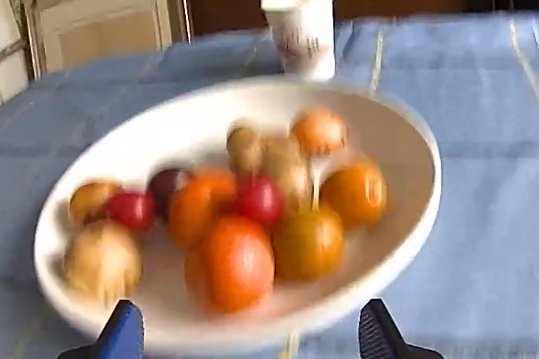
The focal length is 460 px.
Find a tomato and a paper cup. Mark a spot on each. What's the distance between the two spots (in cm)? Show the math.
Tomato: pixel (231, 265), depth ~ 19.7 cm
Paper cup: pixel (296, 12), depth ~ 40.0 cm
Difference across the image ~ 20.7 cm
Depth difference = 40.0 - 19.7 = 20.3 cm
Distance = sqrt(difference across the image**2 + depth difference**2) = sqrt(20.7**2 + 20.3**2) = 29.0 cm
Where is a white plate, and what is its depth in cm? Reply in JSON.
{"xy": [182, 132], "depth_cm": 36.6}
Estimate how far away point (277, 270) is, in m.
0.22
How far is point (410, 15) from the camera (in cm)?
111.6
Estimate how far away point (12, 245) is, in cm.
32.7
